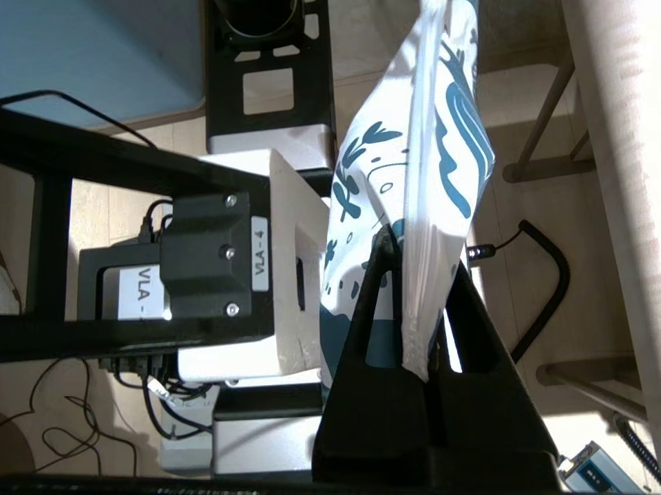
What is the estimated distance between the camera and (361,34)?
121.7cm

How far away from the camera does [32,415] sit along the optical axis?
1.176 metres

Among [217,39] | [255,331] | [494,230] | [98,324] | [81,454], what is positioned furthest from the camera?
[81,454]

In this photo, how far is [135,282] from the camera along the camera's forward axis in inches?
19.47

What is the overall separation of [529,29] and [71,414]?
145.8 centimetres

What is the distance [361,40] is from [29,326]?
121.2cm

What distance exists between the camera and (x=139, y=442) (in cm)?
107.3

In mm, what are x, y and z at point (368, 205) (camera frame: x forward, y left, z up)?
(141, -12, 14)

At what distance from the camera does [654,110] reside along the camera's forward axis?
0.868 ft

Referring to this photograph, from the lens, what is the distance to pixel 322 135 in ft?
1.679

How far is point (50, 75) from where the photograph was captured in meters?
1.040

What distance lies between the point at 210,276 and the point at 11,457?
1279 millimetres

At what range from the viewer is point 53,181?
211 millimetres

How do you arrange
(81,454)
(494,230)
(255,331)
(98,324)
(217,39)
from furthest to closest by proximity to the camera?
(81,454) → (494,230) → (217,39) → (255,331) → (98,324)

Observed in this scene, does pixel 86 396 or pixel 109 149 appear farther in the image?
pixel 86 396

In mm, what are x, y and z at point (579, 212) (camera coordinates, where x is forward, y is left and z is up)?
(909, -537, 76)

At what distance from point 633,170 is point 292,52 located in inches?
16.25

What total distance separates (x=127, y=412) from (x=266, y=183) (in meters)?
1.041

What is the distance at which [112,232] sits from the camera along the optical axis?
125.6cm

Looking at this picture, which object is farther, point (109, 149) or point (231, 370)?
point (231, 370)

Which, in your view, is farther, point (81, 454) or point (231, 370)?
point (81, 454)

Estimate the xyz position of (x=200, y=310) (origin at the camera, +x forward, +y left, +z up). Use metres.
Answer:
(0.244, 0.069, -0.033)

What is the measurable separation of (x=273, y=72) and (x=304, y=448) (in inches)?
17.01
